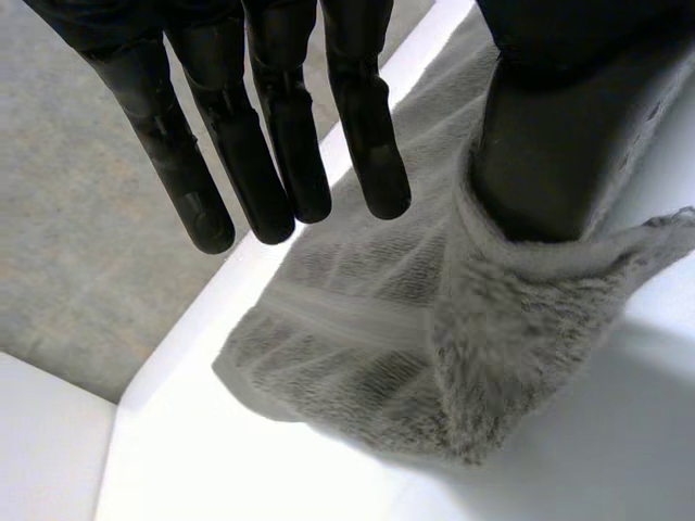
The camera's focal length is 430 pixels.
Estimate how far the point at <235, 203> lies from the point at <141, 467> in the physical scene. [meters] The distance of the point at <141, 467> from the point at <235, 203> is about 0.376 m.
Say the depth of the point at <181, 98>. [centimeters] Looking through the camera, the point at <181, 98> is about 59.1 cm away.
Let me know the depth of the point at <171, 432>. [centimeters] Looking through the camera, the point at <171, 432> is about 42.1 cm away.
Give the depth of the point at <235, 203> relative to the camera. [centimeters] The depth of the point at <235, 203> is 65.1 cm.
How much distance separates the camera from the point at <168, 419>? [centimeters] The estimated depth of the point at <168, 419> from the camera is 44.7 cm.
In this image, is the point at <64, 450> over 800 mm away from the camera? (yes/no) no
